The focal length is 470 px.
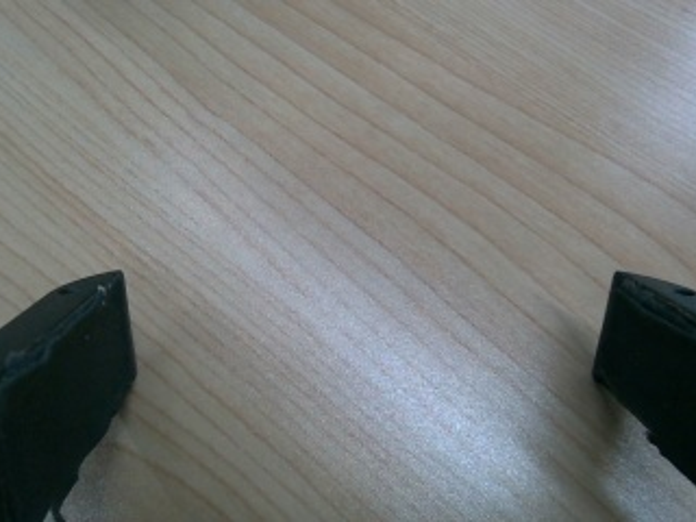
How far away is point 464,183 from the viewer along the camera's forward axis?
0.392 feet

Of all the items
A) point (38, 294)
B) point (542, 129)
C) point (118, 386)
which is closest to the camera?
point (118, 386)

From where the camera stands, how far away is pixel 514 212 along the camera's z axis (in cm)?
11.7

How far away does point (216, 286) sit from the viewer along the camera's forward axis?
10.4 cm

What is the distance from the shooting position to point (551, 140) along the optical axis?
12.7 centimetres

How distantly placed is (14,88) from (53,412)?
11.1 cm

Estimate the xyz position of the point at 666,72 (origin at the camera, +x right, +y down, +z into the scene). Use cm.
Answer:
(9.1, -5.4, 14.0)

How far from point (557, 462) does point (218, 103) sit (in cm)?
11.7

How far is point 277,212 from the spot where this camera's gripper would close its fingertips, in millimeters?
27

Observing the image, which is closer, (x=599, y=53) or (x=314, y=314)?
(x=314, y=314)

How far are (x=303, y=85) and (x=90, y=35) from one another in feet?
0.225

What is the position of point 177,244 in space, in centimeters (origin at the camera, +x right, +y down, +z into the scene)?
(-4.0, -0.4, 10.8)

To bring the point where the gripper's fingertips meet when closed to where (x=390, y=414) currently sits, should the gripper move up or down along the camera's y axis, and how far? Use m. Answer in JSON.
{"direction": "down", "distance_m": 0.024}

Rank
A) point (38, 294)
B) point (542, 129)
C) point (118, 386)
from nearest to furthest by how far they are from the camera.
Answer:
point (118, 386) < point (38, 294) < point (542, 129)

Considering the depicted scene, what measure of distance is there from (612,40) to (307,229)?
0.366 ft

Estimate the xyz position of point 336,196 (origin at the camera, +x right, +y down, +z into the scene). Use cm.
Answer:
(-0.3, -1.6, 11.6)

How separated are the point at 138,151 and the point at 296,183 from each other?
4.3 cm

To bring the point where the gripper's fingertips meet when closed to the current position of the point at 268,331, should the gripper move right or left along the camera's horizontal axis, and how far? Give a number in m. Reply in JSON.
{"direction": "left", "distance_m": 0.019}

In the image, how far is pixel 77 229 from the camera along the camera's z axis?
0.109 metres

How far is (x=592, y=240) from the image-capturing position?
0.374 feet

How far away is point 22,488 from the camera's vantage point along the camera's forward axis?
55mm

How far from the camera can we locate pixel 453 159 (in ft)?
0.402

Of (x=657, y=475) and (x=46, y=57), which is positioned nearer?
(x=657, y=475)

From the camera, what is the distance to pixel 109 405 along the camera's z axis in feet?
0.249

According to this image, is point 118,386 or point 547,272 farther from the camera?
point 547,272

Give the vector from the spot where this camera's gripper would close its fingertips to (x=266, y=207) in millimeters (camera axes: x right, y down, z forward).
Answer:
(-22, -19, 1)

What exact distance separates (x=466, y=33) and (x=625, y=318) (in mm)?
102
